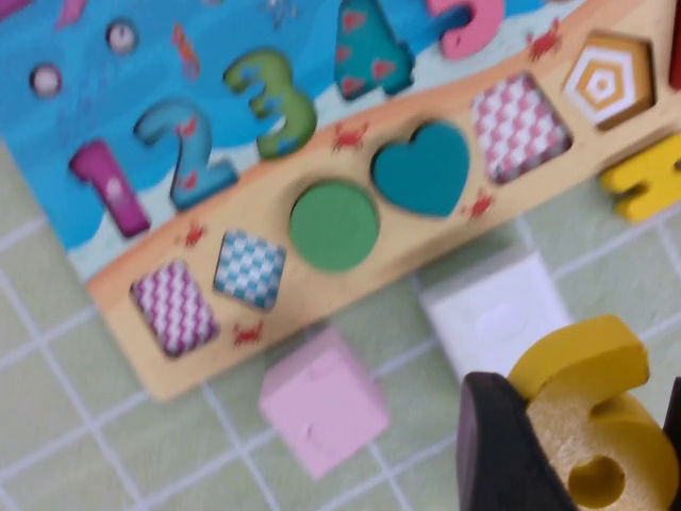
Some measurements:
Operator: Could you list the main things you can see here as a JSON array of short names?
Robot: ["puzzle board", "number pieces", "shape pieces", "pink cube", "white cube", "yellow pieces", "gripper", "tiled surface"]
Operator: The point at (513, 286) — depth?
Robot: It's roughly 23.7 centimeters from the lens.
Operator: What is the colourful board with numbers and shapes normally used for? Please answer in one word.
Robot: Learning
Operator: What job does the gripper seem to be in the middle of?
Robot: Placing pieces into a puzzle
Operator: depth of the point at (83, 135)
Robot: 25.2 centimeters.
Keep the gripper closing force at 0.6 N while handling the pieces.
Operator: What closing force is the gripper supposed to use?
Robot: 0.6 N
